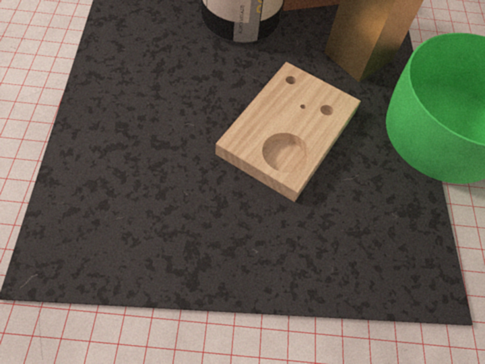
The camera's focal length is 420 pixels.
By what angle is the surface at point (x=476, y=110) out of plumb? About 90°.
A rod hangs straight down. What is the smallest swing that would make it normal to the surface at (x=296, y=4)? About 90°.
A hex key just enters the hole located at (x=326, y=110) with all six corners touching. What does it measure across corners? About 1.0 cm.
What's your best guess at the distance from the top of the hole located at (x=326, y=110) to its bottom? About 0.6 cm.
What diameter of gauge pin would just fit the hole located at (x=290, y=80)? About 0.8 cm.
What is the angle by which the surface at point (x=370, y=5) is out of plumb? About 0°.
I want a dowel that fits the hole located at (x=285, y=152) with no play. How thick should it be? About 3.2 cm.
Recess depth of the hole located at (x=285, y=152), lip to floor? About 0.9 cm.
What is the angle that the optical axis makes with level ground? About 61°.
